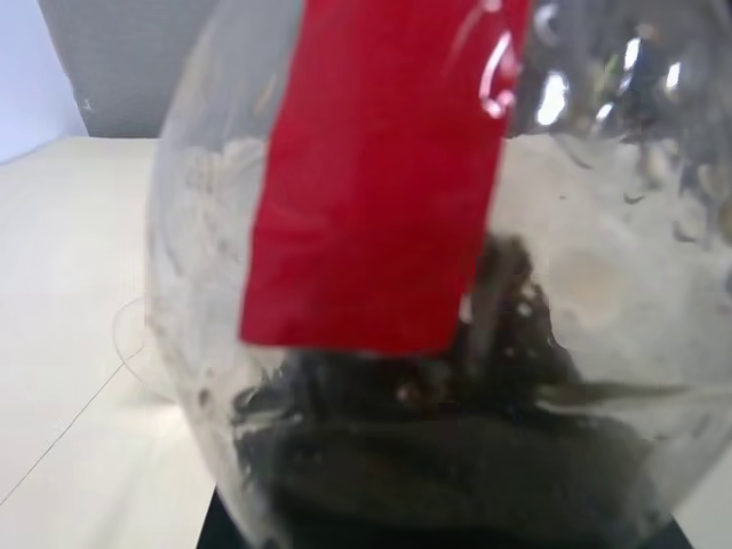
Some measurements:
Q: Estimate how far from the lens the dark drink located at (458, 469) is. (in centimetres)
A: 8.6 centimetres
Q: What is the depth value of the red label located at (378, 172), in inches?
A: 4.6 inches
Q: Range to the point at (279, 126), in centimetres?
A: 13.1 centimetres
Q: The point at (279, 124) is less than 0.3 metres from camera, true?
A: Yes
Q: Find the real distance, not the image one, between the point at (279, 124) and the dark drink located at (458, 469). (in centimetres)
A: 10.3 centimetres
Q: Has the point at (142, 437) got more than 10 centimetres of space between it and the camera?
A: Yes
